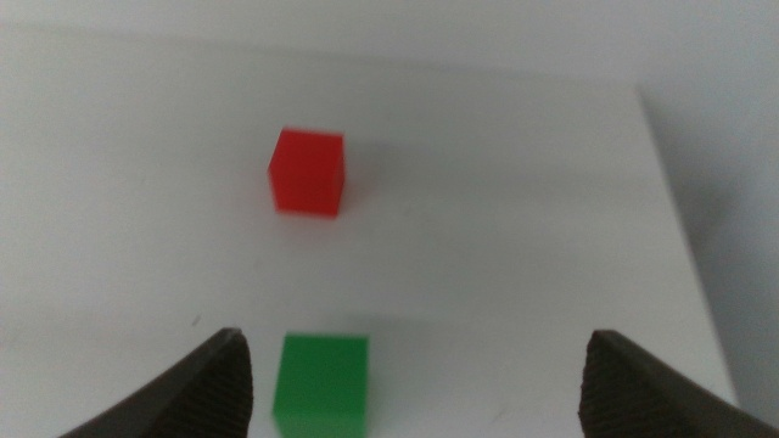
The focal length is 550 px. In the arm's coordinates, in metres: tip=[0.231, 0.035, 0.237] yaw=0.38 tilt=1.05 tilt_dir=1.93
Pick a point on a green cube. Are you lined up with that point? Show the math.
Green cube: at (321, 383)
Spot straight below the gripper: below the picture
Error right in the picture ≈ -0.037 m
Error up in the picture ≈ 0.070 m
Picture right, in the arm's axes = (cos(yaw), sin(yaw)) = (cos(0.38), sin(0.38)) = (0.929, 0.371)
Picture up, in the arm's axes = (-sin(yaw), cos(yaw)) = (-0.371, 0.929)
Move = error right * picture right + error up * picture up = -0.037 * (0.929, 0.371) + 0.070 * (-0.371, 0.929) = (-0.060, 0.051) m
Goal = tip + move = (0.231, 0.035) + (-0.060, 0.051) = (0.171, 0.086) m
Distance to move = sqrt((-0.060)^2 + 0.051^2) = 0.079 m
Lined up (within 0.02 m)? 0.079 >= 0.02, so no
